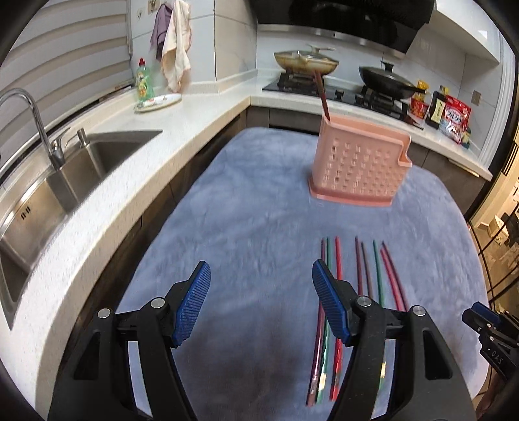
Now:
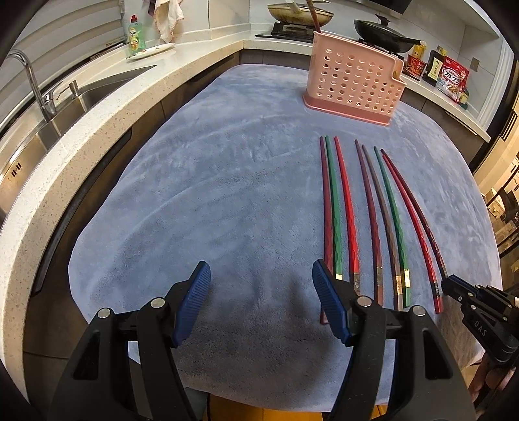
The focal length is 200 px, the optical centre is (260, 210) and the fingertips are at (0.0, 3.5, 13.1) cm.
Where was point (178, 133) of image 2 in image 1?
[187, 232]
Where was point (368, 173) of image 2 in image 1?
[363, 275]
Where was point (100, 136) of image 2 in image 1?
[112, 231]
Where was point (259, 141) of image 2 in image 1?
[264, 249]
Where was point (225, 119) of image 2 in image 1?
[232, 218]
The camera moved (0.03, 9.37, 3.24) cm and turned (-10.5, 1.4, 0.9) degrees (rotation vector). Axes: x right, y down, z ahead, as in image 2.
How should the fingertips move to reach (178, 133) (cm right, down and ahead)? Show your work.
Same point in image 1: (187, 232)
Lens distortion: too large to triangulate
Estimated depth ≈ 25.9 cm
Right of the camera ≈ -12.0 cm
Down from the camera ≈ -11.3 cm
From the fingertips = (right, down, depth) − fingertips = (-12.0, -11.3, 25.9) − (0.0, 3.5, 13.1) = (-12.0, -14.8, 12.8) cm
Between the fingers? no
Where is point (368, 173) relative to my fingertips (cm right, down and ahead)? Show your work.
Same point in image 1: (363, 275)
Lens distortion: too large to triangulate
Estimated depth ≈ 23.5 cm
Right of the camera ≈ 14.4 cm
Down from the camera ≈ -4.9 cm
From the fingertips = (right, down, depth) − fingertips = (14.4, -4.9, 23.5) − (0.0, 3.5, 13.1) = (14.4, -8.4, 10.4) cm
Between the fingers? no
